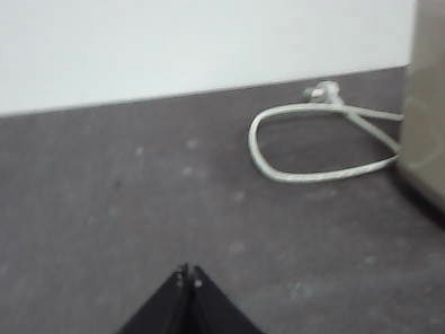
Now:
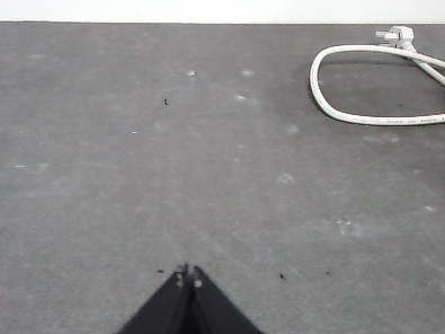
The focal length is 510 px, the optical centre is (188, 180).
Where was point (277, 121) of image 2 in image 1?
[224, 190]
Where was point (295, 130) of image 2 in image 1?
[241, 196]
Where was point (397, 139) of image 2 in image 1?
[334, 193]
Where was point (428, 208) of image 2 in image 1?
[369, 259]
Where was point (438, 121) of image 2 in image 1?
[369, 170]
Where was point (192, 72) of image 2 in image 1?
[139, 151]
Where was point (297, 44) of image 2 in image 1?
[235, 109]
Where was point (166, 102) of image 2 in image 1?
[118, 184]
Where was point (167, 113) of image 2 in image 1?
[120, 196]
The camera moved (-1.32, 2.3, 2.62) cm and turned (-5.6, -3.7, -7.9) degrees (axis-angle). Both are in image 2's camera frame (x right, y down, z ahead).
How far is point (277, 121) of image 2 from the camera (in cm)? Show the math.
Match in image 1: (224, 190)
Lens distortion: small
Corrected for the turn = (224, 190) rotated by (5.6, 3.7, 7.9) degrees = (259, 147)
Shift in y = 147 - 121 = 26 px
Pixels from centre = 147 - 180 = -33 px
Depth = (focal length * move down - pixels from centre * move ahead) / shift = (510 * 2.3 - (-33) * 2.62) / 26 = (1173 - (-86.46)) / 26 = 1259.46 / 26 = 48.4 cm
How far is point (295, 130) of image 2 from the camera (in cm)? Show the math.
Match in image 1: (241, 196)
Lens distortion: small
Corrected for the turn = (241, 196) rotated by (5.6, 3.7, 7.9) degrees = (275, 156)
Shift in y = 156 - 130 = 26 px
Pixels from centre = 156 - 180 = -24 px
Depth = (focal length * move down - pixels from centre * move ahead) / shift = (510 * 2.3 - (-24) * 2.62) / 26 = (1173 - (-62.88)) / 26 = 1235.88 / 26 = 47.5 cm
